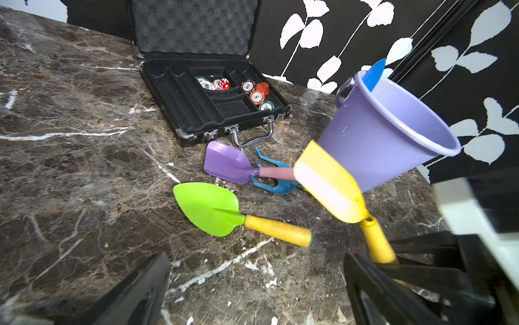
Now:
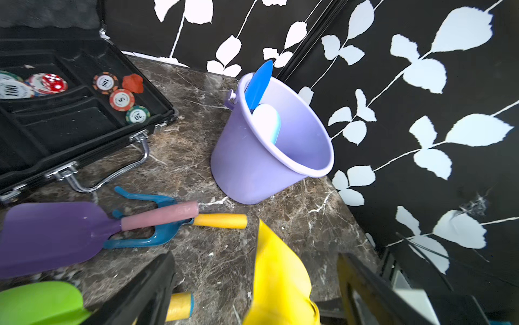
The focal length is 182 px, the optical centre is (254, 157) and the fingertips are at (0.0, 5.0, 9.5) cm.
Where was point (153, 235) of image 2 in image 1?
[276, 186]
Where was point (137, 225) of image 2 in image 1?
[268, 174]
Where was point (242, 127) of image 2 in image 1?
[359, 107]
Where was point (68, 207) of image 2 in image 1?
[232, 149]
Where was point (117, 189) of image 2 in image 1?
[256, 149]
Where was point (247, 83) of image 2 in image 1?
[362, 76]
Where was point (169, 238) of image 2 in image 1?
[287, 192]
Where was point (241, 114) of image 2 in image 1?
[360, 93]
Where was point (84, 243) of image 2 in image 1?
[238, 175]
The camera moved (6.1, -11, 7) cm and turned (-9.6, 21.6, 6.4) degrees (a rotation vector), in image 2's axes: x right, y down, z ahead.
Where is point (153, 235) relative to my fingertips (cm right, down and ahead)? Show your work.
Same point in image 1: (276, 186)
Lens distortion: small
Corrected for the turn = (276, 186) rotated by (9.6, -21.6, -6.4) degrees = (208, 157)
Disparity in y = 157 - 235 = -78 px
Pixels from centre = 157 - 157 = 0 px
Depth = (focal length * move down - pixels from centre * move ahead) / disparity = (182 * (-11) - 0 * 7) / (-78) = (-2002 - 0) / (-78) = -2002 / (-78) = 25.7 cm
Right of the camera: about -14.4 cm
Down from the camera: about 10.3 cm
Offset = (right, down, depth) - fingertips = (-14.4, 10.3, 25.7) - (0.0, 5.0, 9.5) = (-14.4, 5.3, 16.2) cm
Between the fingers? no
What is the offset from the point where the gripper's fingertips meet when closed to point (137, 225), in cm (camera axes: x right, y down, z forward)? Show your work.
Same point in image 1: (268, 174)
Lens distortion: small
Corrected for the turn = (268, 174) rotated by (9.6, -21.6, -6.4) degrees = (198, 145)
Disparity in y = 145 - 225 = -80 px
Pixels from centre = 145 - 157 = -12 px
Depth = (focal length * move down - pixels from centre * move ahead) / disparity = (182 * (-11) - (-12) * 7) / (-80) = (-2002 - (-84)) / (-80) = -1918 / (-80) = 24.0 cm
Right of the camera: about -15.5 cm
Down from the camera: about 8.3 cm
Offset = (right, down, depth) - fingertips = (-15.5, 8.3, 24.0) - (0.0, 5.0, 9.5) = (-15.5, 3.3, 14.5) cm
Between the fingers? no
